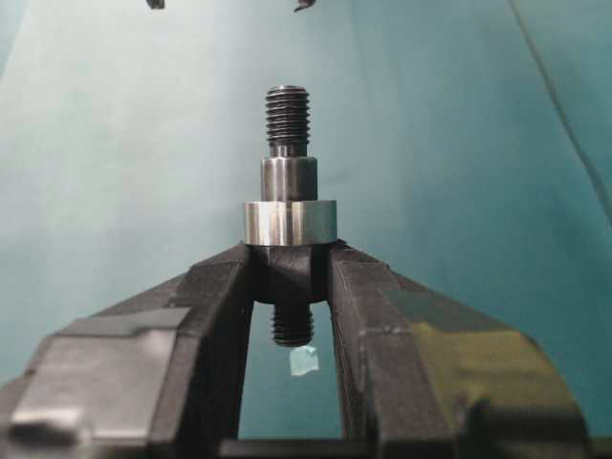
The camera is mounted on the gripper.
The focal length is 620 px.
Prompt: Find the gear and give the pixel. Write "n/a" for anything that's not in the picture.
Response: n/a

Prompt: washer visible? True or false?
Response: true

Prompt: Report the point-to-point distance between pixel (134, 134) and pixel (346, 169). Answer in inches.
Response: approx. 4.9in

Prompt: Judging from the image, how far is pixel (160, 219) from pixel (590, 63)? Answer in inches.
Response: approx. 10.1in

